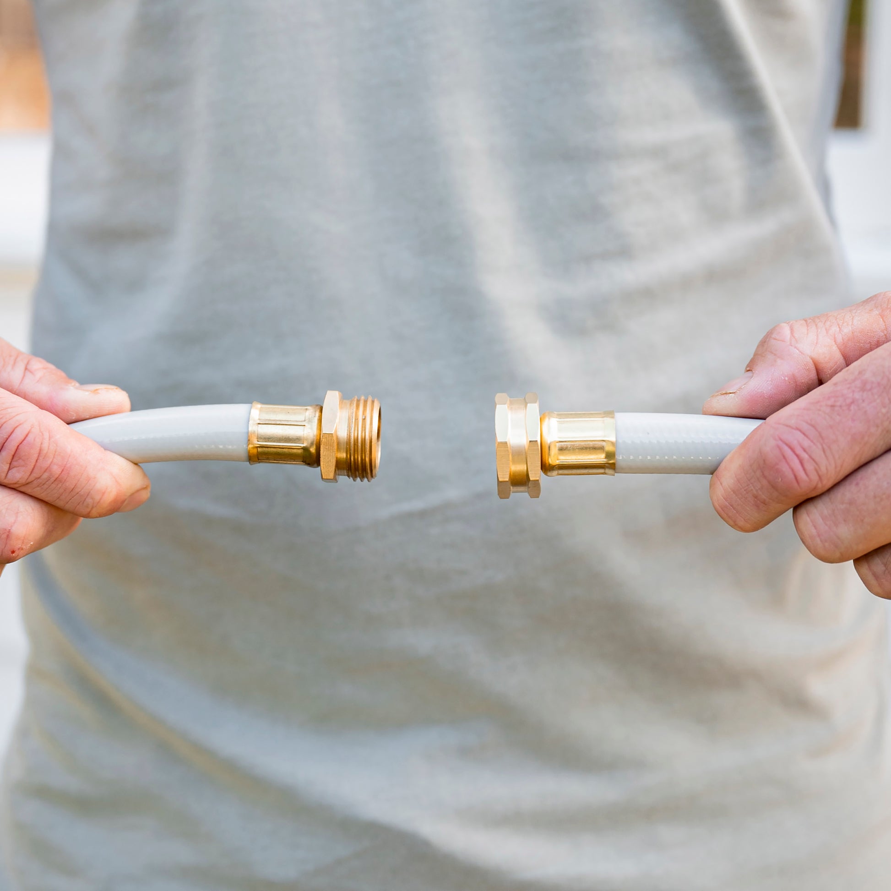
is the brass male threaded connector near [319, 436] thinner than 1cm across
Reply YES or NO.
NO
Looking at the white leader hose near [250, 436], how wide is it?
Approximately 1.9cm
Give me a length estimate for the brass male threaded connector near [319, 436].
Approximately 4.3cm
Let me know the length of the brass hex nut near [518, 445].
Approximately 2.9cm
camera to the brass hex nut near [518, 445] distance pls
Approximately 39.1cm
